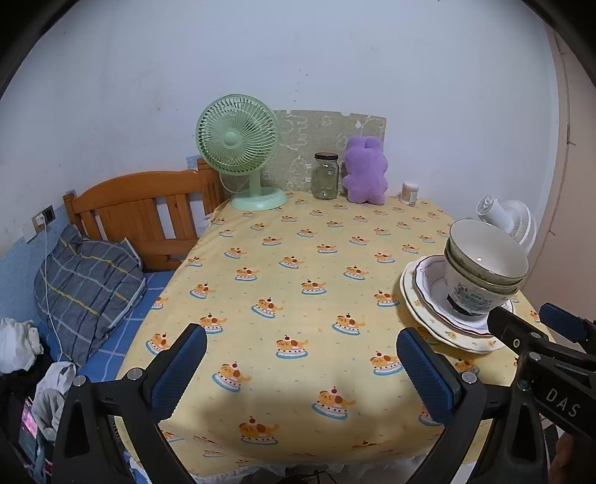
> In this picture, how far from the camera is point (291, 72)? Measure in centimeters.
53.7
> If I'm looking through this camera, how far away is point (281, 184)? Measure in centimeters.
75.8
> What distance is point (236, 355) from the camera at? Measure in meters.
0.251
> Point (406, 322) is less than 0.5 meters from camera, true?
Yes.
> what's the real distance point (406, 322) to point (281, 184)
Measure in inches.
24.4
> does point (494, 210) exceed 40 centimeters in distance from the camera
Yes.
